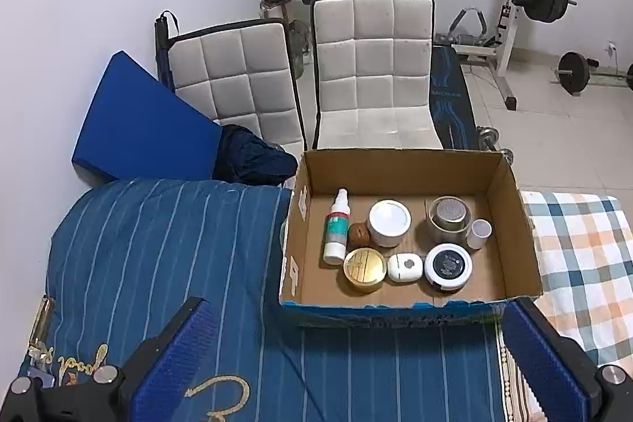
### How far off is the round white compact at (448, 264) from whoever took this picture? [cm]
The camera is 50.4 cm from the round white compact at (448, 264).

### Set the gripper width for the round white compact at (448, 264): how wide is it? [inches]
Best guess: 2.8 in.

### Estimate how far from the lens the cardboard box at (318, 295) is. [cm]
I'd say 50.7 cm.

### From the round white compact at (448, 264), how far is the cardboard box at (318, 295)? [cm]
I'd say 19.9 cm.

